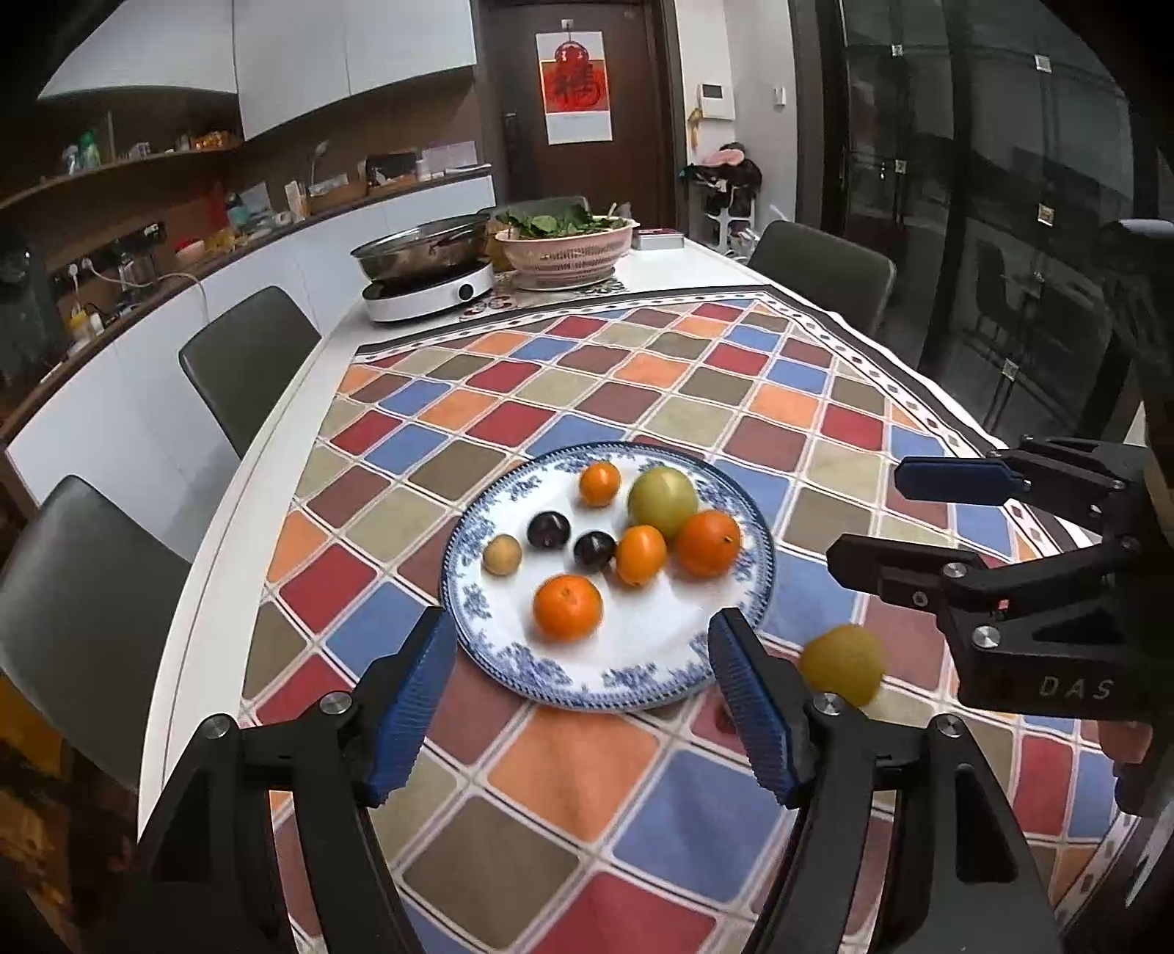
When swapping the green-yellow fruit seen at (845, 664) and the large orange seen at (569, 604), which object travels toward the right of the frame: the green-yellow fruit seen at (845, 664) or the large orange seen at (569, 604)?

The large orange.

Turn this photo 90° to the right: does the large orange seen at (569, 604) end up below or above the green-yellow fruit seen at (845, 664)?

Above.

